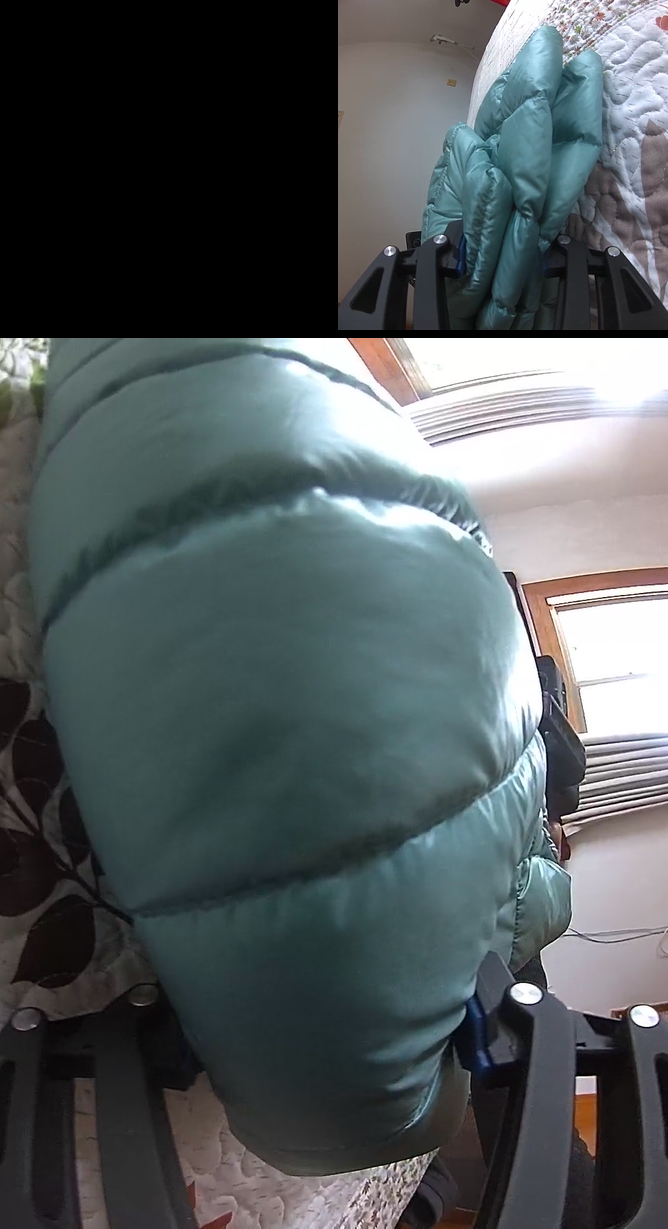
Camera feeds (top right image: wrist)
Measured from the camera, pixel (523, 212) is seventy-eight millimetres away.
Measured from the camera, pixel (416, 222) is one thousand one hundred ninety-nine millimetres away.
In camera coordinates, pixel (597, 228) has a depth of ninety-eight millimetres.
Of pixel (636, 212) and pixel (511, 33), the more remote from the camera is pixel (511, 33).
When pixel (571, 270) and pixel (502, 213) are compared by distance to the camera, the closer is pixel (571, 270).
